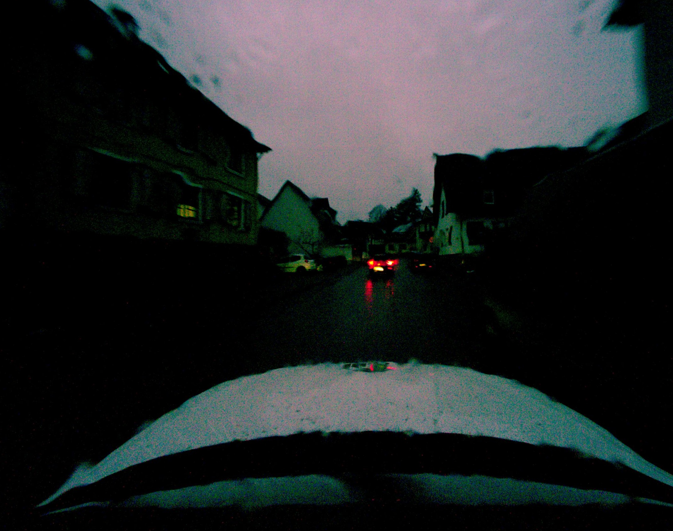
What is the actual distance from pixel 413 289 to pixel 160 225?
9.85 m

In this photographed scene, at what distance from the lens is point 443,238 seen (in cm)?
2836

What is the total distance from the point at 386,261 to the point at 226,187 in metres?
9.89

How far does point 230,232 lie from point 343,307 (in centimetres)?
907

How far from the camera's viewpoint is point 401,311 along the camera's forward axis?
7690 mm

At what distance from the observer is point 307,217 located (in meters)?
34.4

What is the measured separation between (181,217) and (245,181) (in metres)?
5.04

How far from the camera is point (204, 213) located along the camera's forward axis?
43.4ft

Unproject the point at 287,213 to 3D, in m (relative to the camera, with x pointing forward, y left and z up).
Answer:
(34.71, 5.54, 5.90)

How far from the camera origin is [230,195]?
49.8ft

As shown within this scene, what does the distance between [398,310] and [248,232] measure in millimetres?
11186

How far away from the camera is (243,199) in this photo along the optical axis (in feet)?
52.9

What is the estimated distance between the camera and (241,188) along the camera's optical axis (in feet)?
52.3

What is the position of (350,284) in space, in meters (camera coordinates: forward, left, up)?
(13.77, -0.64, -0.88)

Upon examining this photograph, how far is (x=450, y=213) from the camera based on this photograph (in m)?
24.4

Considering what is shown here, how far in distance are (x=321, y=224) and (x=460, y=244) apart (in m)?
16.6

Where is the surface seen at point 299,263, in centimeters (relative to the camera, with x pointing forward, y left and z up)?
(2134, 257, 18)

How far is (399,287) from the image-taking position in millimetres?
12837
